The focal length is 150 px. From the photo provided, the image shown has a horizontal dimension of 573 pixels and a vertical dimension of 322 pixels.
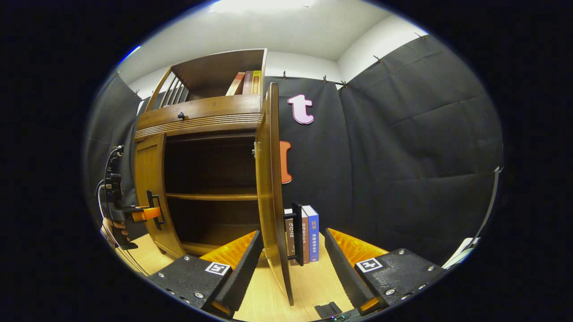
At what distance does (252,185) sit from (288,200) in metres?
0.340

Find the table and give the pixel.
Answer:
(263,299)

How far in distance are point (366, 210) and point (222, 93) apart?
4.654ft

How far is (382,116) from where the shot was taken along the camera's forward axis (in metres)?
0.763

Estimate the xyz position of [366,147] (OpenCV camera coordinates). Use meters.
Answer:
(0.574, -0.136, 0.935)

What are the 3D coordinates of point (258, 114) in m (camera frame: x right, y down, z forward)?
(-0.097, -0.187, 0.442)

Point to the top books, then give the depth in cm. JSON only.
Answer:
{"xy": [246, 82], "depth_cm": 63.1}

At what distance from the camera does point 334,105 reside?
1.131 m

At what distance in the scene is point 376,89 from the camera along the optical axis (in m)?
0.771

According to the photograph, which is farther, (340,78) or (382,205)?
(340,78)

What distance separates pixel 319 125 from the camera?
3.585 feet

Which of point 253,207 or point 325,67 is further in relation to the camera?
point 325,67

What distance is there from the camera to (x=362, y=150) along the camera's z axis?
98.2cm

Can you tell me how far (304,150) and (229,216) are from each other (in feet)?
2.450

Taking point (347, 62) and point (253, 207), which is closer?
point (253, 207)

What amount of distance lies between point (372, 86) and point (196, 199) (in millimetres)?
1320

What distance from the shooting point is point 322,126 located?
109.3cm

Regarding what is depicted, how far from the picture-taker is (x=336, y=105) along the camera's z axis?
113.2 cm

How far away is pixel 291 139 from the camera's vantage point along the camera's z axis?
106.1 centimetres
